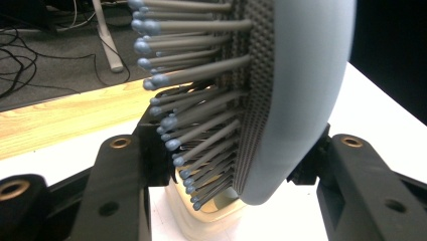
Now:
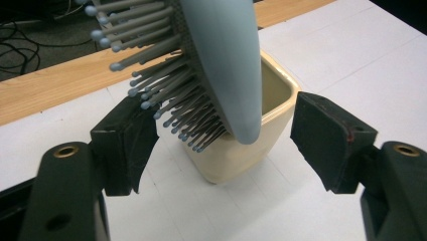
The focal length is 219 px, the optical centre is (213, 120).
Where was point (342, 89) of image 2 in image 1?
hidden
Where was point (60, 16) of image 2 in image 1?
[64, 29]
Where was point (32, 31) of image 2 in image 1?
[33, 40]
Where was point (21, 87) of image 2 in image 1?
[18, 121]
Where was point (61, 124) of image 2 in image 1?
[53, 165]
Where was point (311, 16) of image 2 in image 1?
hidden
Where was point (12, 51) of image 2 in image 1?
[9, 58]
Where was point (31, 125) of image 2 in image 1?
[23, 164]
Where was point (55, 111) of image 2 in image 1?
[49, 152]
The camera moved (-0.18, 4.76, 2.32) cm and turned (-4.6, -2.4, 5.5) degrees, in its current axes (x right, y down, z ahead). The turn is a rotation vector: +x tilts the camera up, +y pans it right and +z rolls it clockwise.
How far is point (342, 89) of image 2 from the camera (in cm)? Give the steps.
Same point in image 1: hidden, so can't triangulate
Estimated depth ≈ 31.2 cm
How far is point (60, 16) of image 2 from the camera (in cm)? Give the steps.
Same point in image 1: (64, 29)
Lens distortion: small
With the camera's turn undone = (64, 29) rotated by (4.6, 2.4, -5.5) degrees = (63, 25)
Shift in y = 25 - 16 = 9 px, too small to triangulate
Estimated depth ≈ 138.4 cm
